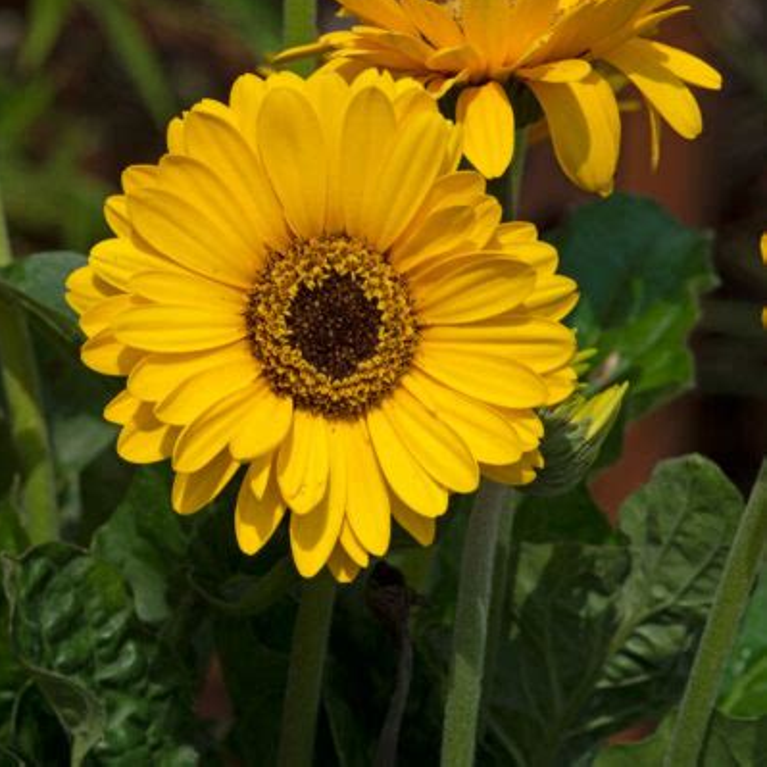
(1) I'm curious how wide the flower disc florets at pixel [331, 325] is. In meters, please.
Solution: 0.034 meters
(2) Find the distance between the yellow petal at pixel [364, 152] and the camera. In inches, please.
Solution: It's 21.4 inches away.
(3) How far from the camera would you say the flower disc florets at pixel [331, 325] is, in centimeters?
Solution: Around 58.2 centimeters.
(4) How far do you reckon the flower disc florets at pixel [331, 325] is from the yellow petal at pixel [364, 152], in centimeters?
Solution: ~4.8 centimeters
